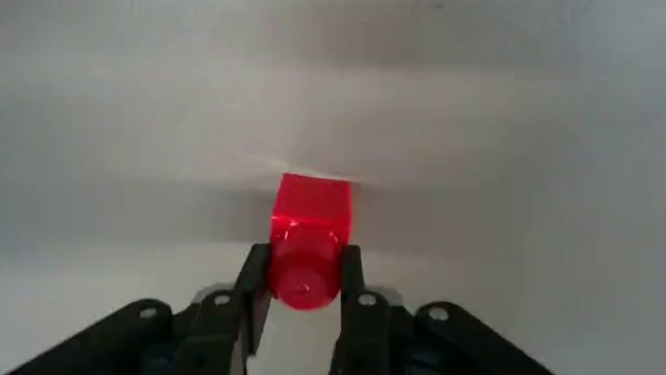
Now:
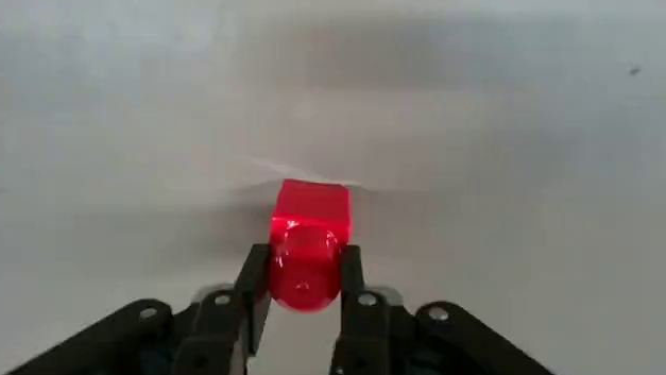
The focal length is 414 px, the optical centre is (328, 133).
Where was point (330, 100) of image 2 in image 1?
out of view
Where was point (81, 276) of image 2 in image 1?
[400, 51]
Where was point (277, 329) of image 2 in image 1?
[598, 139]
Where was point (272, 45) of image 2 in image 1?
out of view
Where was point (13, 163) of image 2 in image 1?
out of view
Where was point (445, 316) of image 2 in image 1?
on the gripper
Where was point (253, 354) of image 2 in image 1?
on the gripper
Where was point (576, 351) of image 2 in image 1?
out of view
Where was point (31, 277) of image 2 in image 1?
[345, 47]
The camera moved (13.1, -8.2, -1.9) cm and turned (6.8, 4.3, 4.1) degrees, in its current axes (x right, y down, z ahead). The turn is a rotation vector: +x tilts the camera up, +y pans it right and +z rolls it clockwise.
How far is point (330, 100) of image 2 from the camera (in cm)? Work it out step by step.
Same point in image 1: out of view, so can't triangulate
Depth by eye: about 18.2 cm
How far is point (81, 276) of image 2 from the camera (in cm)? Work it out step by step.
Same point in image 1: (400, 51)
Lens distortion: small
With the camera's turn undone = (400, 51) rotated by (-6.8, -4.3, -4.1) degrees = (363, 98)
Parallax in x = 363 - 81 = 282 px
Pixels from centre = 363 - 328 = 35 px
Depth = (focal length * move right - pixels from centre * move ahead) / parallax = (414 * 13.1 - 35 * (-1.9)) / 282 = (5423.4 - (-66.5)) / 282 = 5489.9 / 282 = 19.5 cm
